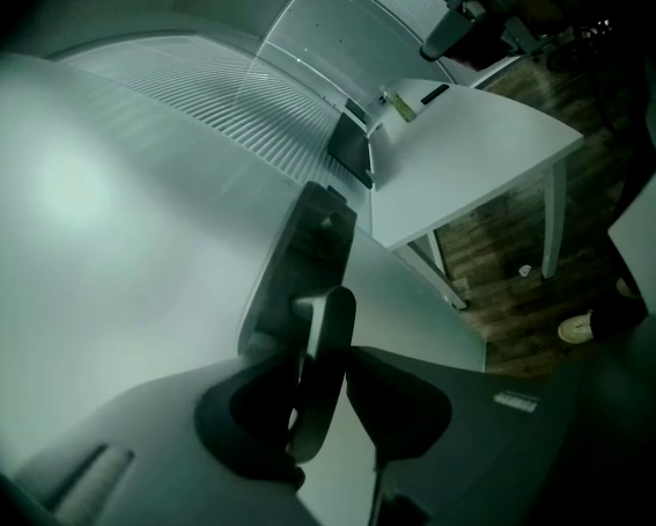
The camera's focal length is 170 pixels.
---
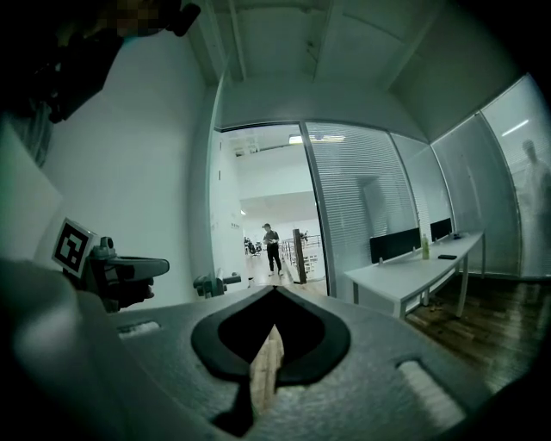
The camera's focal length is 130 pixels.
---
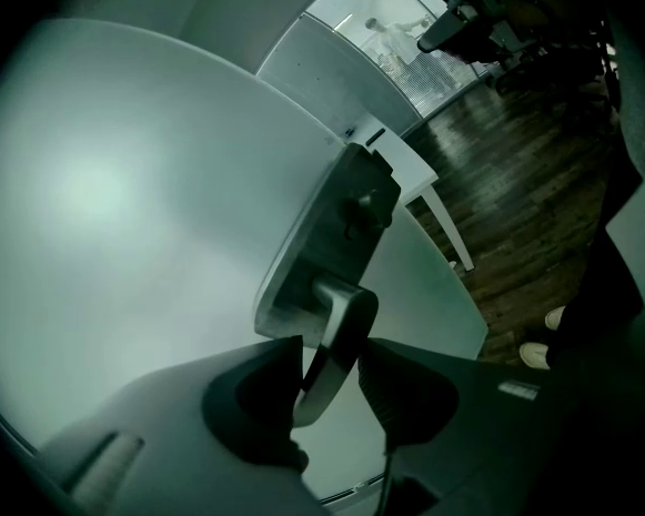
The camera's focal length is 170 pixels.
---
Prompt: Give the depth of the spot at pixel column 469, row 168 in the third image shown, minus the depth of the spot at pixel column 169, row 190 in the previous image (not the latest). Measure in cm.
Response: 22.7

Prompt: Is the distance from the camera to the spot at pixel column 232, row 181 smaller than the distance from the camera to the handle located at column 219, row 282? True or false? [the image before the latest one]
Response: false

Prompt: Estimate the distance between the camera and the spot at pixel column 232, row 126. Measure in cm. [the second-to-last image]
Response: 117.9

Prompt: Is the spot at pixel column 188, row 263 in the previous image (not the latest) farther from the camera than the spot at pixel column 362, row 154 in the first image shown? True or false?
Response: true

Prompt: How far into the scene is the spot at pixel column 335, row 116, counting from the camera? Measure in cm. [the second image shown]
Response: 122.1

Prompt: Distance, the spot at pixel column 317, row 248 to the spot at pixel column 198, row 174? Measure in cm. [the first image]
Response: 31.5

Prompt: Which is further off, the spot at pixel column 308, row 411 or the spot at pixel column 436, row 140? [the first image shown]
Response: spot at pixel column 436, row 140

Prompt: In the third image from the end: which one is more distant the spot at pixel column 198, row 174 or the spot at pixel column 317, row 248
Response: spot at pixel column 198, row 174

